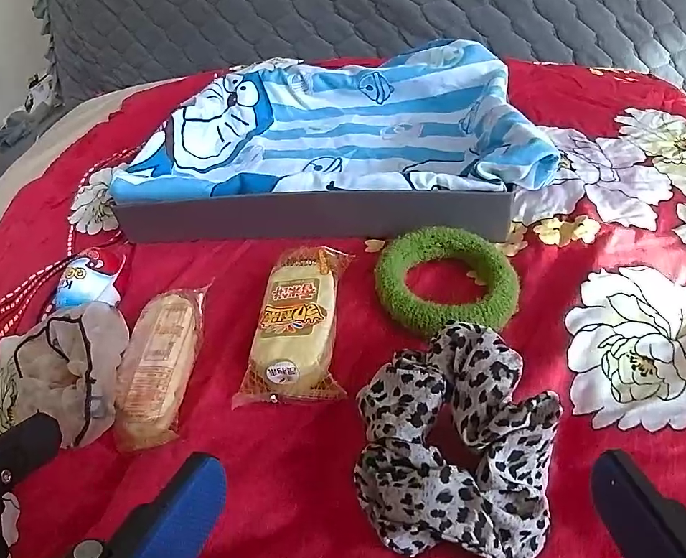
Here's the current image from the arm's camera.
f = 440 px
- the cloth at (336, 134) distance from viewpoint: 391 mm.
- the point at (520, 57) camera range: 565 mm.
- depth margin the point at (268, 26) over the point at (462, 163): 287 mm.
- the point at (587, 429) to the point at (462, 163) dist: 228 mm.
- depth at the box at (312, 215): 284 mm.
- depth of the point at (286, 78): 435 mm.
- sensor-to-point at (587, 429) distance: 165 mm.
